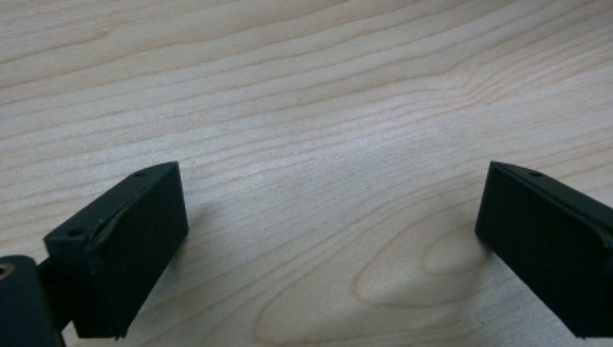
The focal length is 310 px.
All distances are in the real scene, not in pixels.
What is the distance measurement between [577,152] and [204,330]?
15.6cm

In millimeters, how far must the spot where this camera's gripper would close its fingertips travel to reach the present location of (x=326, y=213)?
7

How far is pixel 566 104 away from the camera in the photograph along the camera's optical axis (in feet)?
0.452

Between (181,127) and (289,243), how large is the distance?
0.213ft

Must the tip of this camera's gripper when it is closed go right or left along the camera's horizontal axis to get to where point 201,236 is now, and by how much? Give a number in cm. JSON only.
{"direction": "left", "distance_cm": 4.6}

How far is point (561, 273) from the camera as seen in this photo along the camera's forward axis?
6.8 cm

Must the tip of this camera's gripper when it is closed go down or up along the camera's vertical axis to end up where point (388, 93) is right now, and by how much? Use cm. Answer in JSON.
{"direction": "up", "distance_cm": 4.3}

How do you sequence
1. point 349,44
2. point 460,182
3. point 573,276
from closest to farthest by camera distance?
point 573,276, point 460,182, point 349,44

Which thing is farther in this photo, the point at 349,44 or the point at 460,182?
the point at 349,44

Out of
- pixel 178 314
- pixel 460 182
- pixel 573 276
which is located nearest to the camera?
pixel 573 276

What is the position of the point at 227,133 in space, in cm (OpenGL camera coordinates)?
(-3.2, 1.6, -12.7)

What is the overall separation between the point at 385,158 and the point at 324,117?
30mm

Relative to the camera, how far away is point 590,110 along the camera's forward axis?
137mm

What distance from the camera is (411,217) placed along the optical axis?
11.3 cm

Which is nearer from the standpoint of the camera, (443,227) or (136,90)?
(443,227)

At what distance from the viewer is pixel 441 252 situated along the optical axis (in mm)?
108

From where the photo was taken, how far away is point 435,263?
106 mm

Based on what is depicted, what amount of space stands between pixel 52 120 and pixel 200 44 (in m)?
0.070

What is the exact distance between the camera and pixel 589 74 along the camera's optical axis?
146 mm

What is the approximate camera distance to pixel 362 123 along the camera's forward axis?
0.428ft

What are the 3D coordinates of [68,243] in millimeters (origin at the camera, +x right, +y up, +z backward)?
(-43, -13, -57)

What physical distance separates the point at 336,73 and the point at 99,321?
0.403 feet

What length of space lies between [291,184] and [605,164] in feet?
0.412

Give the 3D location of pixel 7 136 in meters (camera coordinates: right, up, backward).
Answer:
(-0.118, 0.015, -0.123)

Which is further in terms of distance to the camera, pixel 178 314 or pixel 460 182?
pixel 460 182

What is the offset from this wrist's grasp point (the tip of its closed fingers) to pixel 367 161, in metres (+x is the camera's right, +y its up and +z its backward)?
(0.014, 0.012, -0.009)

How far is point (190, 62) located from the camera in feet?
0.468
